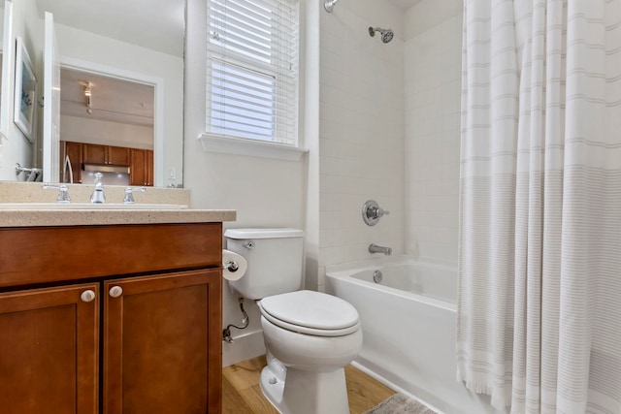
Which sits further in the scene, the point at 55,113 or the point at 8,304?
the point at 55,113

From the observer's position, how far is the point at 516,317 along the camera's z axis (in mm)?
1043

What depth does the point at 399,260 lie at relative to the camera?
2.35 m

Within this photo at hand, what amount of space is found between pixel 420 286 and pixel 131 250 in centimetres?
188

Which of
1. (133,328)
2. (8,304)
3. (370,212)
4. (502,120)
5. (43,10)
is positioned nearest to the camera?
(8,304)

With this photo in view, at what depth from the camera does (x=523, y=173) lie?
105 cm

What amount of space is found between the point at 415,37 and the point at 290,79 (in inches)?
42.2

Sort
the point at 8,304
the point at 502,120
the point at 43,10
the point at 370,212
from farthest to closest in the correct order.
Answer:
the point at 370,212 > the point at 43,10 > the point at 502,120 > the point at 8,304

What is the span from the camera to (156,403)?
38.3 inches

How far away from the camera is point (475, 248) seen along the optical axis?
1182mm

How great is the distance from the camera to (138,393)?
943 millimetres

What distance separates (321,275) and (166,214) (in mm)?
1143

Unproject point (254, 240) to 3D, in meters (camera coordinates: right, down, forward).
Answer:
(-0.28, 0.17, 1.58)

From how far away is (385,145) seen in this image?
2.30m

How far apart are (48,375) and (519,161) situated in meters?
1.53

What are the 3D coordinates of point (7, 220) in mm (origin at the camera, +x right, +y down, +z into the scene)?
(-724, 32, 746)

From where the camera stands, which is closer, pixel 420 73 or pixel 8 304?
pixel 8 304

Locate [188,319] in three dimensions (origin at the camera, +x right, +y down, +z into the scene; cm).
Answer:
(-40, 37, 102)

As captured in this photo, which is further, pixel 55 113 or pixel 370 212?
pixel 370 212

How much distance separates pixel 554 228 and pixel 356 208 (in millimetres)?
1212

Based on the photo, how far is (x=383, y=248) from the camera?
2090mm

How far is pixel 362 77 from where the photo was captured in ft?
7.06

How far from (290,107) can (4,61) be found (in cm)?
135
